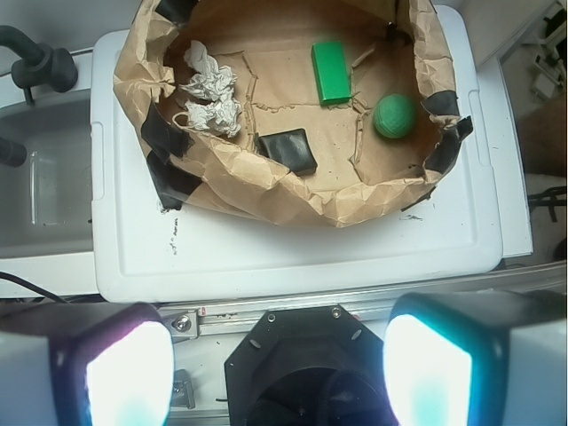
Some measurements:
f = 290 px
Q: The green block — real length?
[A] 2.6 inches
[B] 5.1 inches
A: [A]
